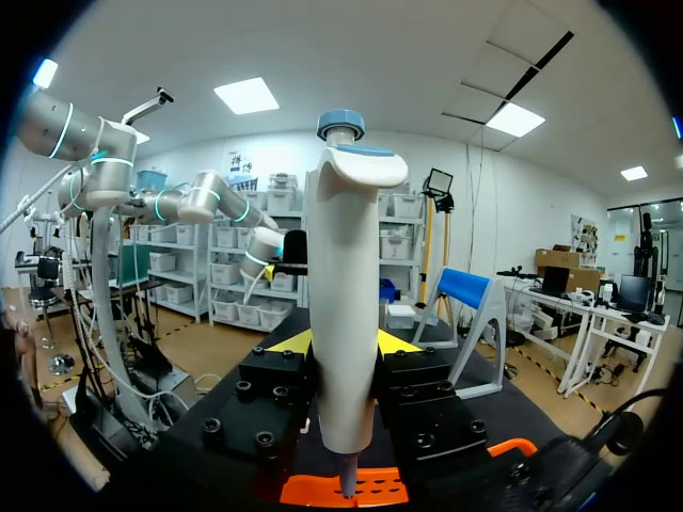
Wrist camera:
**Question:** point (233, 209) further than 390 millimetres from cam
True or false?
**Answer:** True.

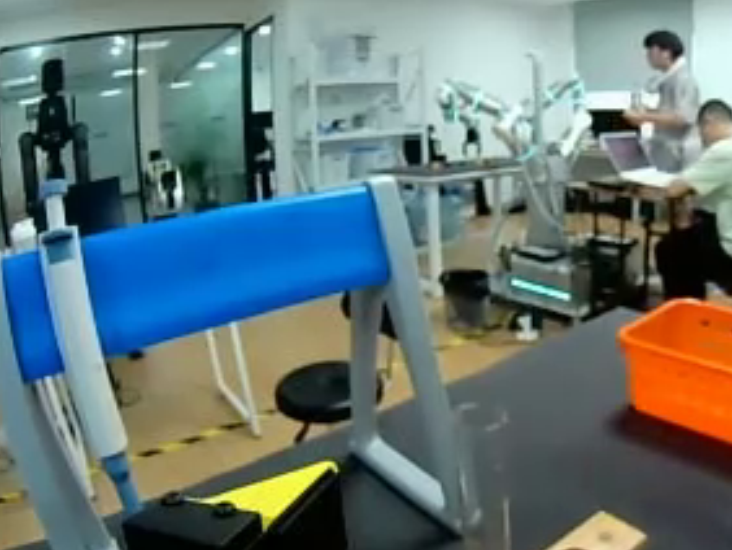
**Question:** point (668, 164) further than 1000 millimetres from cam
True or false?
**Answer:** True.

